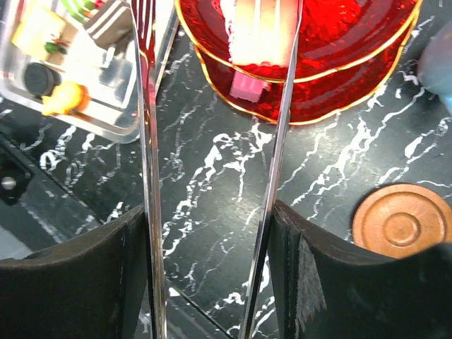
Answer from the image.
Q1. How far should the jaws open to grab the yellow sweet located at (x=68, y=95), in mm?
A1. Roughly 38 mm

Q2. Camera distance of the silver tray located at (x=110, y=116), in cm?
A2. Roughly 39.2 cm

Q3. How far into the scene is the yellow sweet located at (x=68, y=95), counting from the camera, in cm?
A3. Roughly 38.3 cm

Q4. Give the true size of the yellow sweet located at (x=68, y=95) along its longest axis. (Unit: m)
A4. Roughly 0.066 m

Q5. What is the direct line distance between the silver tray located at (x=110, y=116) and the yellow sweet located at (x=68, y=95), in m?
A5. Roughly 0.063 m

